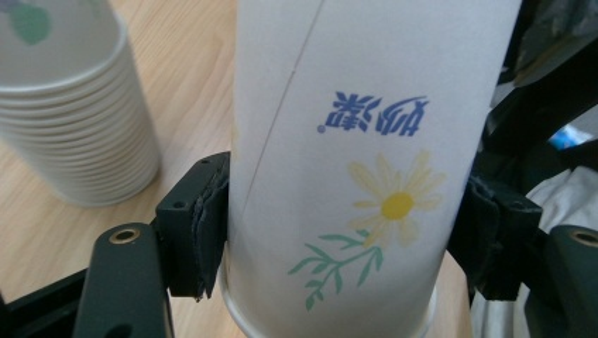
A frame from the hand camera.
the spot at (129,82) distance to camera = 15 cm
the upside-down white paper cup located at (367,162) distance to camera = 6 cm
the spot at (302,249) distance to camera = 7 cm
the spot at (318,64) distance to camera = 5 cm
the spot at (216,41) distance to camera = 31 cm
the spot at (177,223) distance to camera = 7 cm
